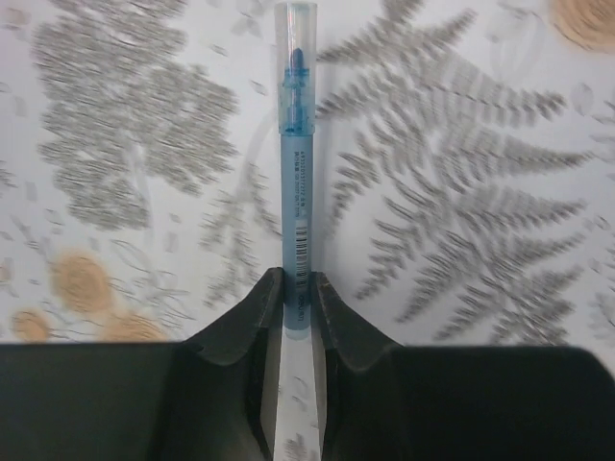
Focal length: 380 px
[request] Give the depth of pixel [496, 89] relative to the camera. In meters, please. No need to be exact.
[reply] 0.14 m.
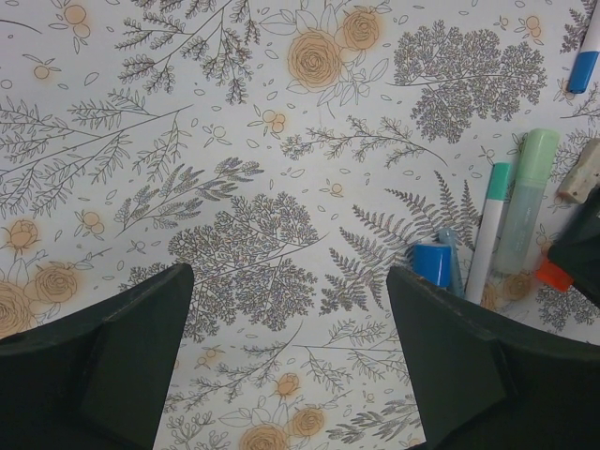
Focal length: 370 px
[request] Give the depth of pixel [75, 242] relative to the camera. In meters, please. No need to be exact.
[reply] 0.25 m.
